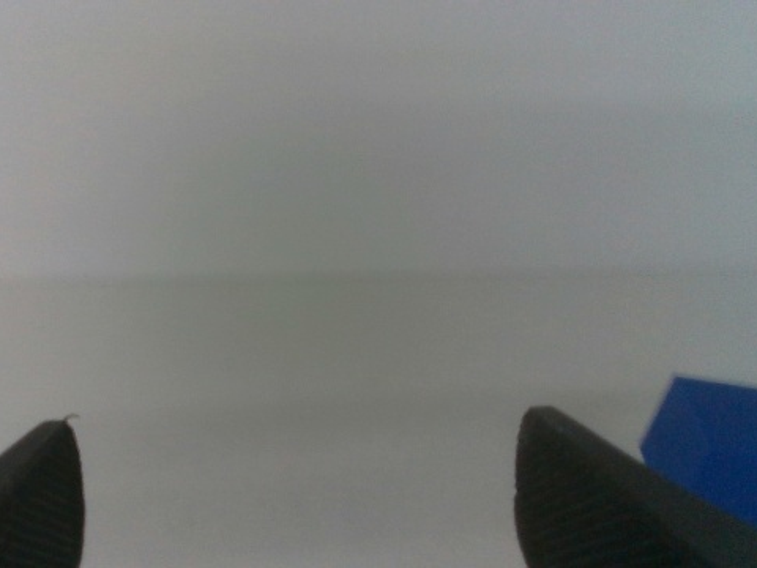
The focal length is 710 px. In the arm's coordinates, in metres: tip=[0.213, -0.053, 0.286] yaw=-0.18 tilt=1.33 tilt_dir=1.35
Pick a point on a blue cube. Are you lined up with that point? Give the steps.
Blue cube: at (716, 450)
Where the gripper would land, going straight down: below the picture
Offset right in the picture ≈ 0.214 m
Offset up in the picture ≈ 0.141 m
Picture right, in the arm's axes = (cos(yaw), sin(yaw)) = (cos(-0.18), sin(-0.18)) = (0.984, -0.179)
Picture up, in the arm's axes = (-sin(yaw), cos(yaw)) = (0.179, 0.984)
Move = offset right * picture right + offset up * picture up = 0.214 * (0.984, -0.179) + 0.141 * (0.179, 0.984) = (0.236, 0.100) m
New position = tip + move = (0.213, -0.053) + (0.236, 0.100) = (0.449, 0.047) m
Distance to move = sqrt(0.236^2 + 0.100^2) = 0.256 m
Lined up (within 0.02 m)? 0.256 >= 0.02, so no
